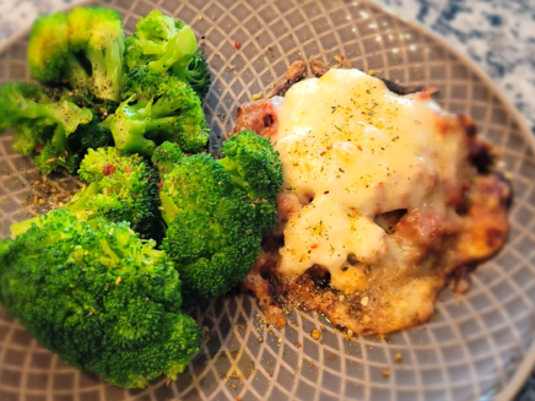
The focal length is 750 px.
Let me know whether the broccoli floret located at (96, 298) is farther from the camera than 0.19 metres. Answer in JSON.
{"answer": true}
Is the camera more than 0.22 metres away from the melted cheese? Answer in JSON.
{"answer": true}
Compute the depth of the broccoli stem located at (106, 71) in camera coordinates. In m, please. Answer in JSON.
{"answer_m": 0.310}
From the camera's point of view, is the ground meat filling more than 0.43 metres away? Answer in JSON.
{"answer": false}
